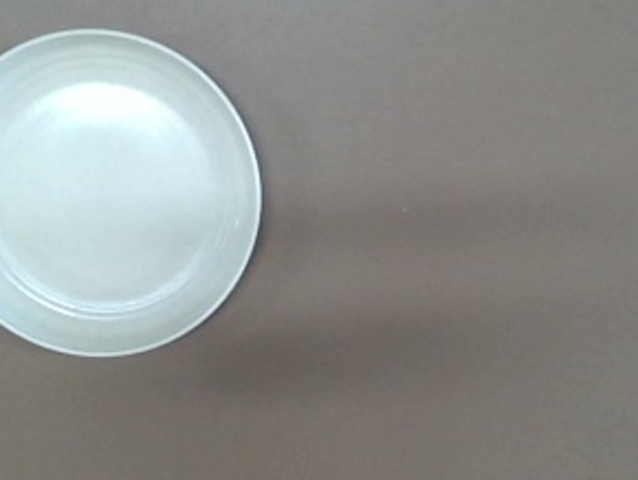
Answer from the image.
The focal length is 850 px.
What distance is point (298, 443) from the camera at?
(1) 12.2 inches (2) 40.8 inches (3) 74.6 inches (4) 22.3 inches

4

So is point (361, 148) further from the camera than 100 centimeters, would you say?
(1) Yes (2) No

2

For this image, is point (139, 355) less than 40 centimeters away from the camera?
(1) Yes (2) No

2

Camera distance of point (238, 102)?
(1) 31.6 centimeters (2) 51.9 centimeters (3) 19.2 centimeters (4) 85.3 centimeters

2

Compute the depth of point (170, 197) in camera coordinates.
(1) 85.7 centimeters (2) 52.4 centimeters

2

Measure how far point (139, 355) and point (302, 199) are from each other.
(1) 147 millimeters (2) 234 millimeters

1

